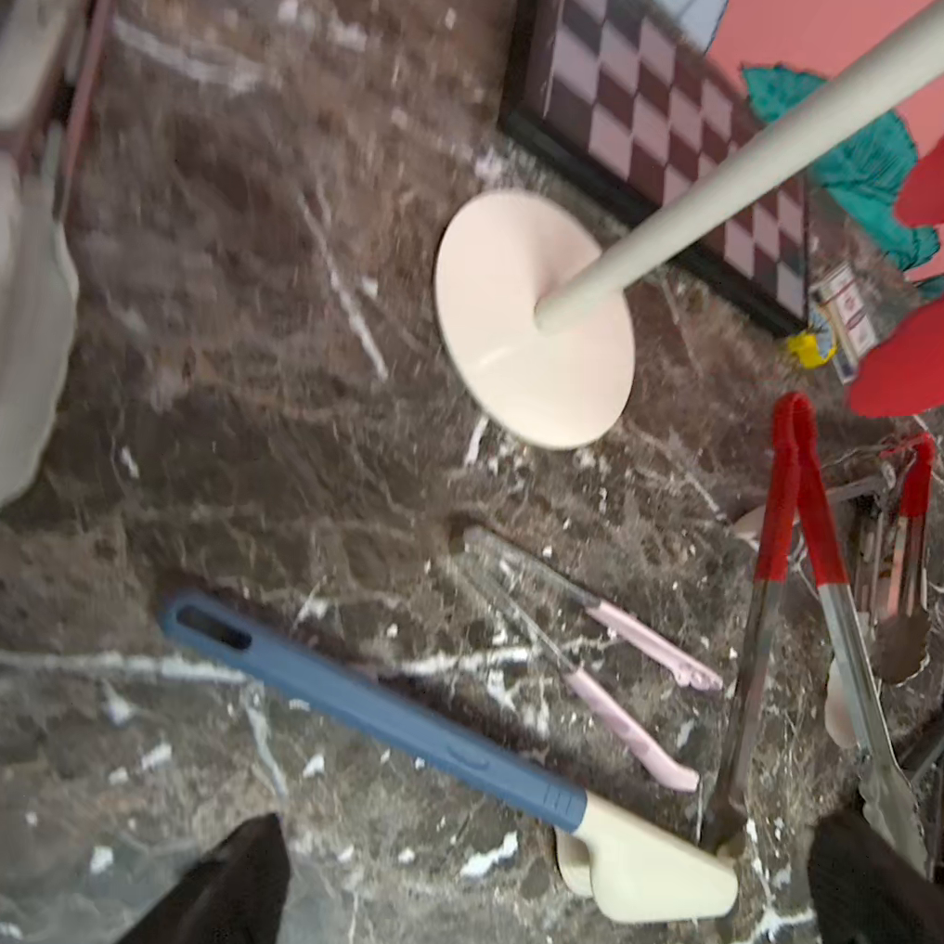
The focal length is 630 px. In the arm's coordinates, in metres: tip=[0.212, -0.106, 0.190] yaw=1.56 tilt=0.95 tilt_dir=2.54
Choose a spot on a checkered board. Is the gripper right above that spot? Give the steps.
Checkered board: at (625, 108)
Where the gripper would land: (243, 745)
Gap right in the image ≈ 0.172 m
Gap up in the image ≈ 0.341 m
Image right, in the arm's axes = (cos(yaw), sin(yaw)) = (cos(1.56), sin(1.56)) = (0.011, 1.000)
Image up, in the arm's axes = (-sin(yaw), cos(yaw)) = (-1.000, 0.011)
Move = gap right × image right + gap up × image up = 0.172 × (0.011, 1.000) + 0.341 × (-1.000, 0.011) = (-0.339, 0.176) m
New position = tip + move = (0.212, -0.106) + (-0.339, 0.176) = (-0.127, 0.070) m
Length of the move = √((-0.339)² + 0.176²) = 0.382 m
Lined up (within 0.02 m)? 0.382 ≥ 0.02, so no
